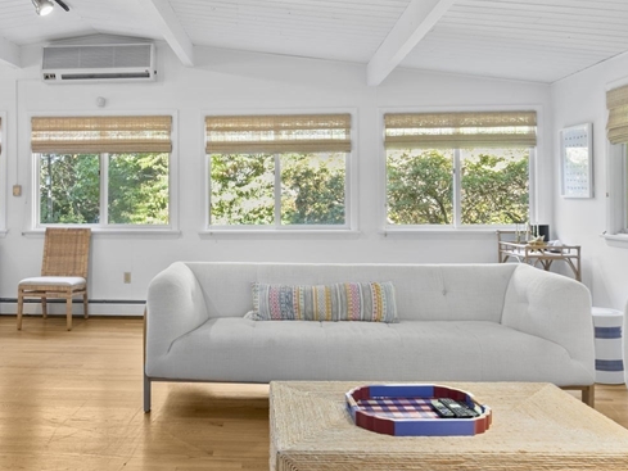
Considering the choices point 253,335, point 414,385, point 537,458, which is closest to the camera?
point 537,458

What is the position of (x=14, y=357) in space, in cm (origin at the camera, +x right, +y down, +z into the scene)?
(-212, 86, 451)

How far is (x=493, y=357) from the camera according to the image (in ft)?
11.0

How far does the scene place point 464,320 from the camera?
153 inches

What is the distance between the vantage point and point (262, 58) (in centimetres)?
619

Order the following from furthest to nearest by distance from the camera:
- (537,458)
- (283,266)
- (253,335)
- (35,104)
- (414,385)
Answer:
(35,104)
(283,266)
(253,335)
(414,385)
(537,458)

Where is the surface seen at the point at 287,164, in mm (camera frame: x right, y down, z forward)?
(-277, -688, 6319)

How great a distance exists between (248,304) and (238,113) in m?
2.80

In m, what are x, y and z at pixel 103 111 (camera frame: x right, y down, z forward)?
(-2.06, -1.22, 6.17)

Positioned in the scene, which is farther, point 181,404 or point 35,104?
point 35,104

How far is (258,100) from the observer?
20.3 feet

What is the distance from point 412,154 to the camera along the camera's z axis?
6.32 meters

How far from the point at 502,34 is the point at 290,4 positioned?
1.49 m

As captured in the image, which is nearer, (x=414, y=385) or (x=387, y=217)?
(x=414, y=385)

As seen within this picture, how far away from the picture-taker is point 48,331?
17.8 feet

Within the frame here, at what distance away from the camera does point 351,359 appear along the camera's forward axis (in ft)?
10.8

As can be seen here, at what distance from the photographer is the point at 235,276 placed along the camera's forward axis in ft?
12.9

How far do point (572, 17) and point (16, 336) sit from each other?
4.68m

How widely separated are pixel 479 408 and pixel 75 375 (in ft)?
8.93

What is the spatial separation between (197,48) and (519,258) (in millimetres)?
3467

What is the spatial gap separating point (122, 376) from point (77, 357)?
67 centimetres

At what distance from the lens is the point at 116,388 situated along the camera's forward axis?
3.80 metres
